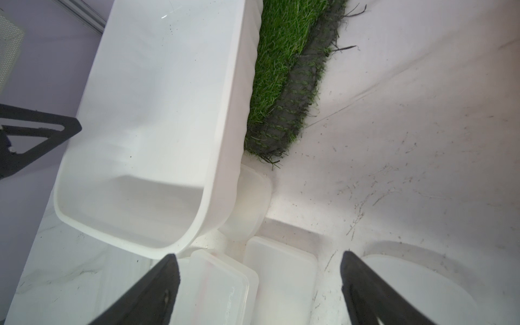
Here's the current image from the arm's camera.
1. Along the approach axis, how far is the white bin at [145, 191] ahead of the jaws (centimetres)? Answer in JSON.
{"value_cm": 15.3}
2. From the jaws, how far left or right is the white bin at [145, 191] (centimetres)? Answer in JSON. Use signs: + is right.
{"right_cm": -16.3}
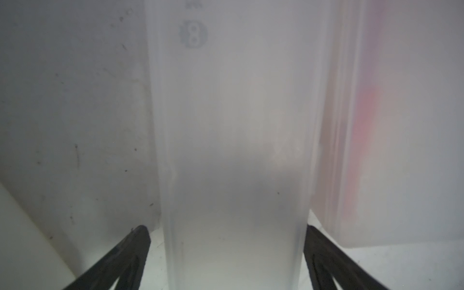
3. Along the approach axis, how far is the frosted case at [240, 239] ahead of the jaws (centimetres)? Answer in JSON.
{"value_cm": 0.5}
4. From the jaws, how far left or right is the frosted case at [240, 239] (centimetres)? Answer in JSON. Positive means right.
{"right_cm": 0.8}
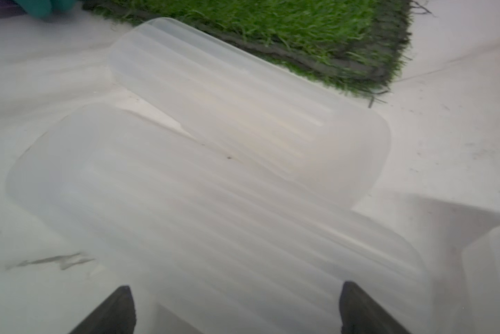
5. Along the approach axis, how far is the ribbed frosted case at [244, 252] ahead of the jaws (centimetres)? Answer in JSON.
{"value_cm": 3.1}
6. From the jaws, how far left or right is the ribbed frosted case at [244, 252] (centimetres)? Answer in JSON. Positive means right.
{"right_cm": 0.4}
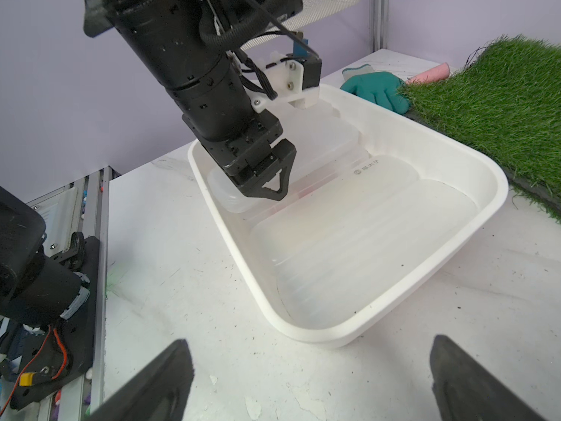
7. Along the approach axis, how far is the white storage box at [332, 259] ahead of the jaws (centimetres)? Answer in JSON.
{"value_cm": 15.0}
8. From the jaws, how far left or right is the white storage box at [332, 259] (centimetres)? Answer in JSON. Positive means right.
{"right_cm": 2.5}
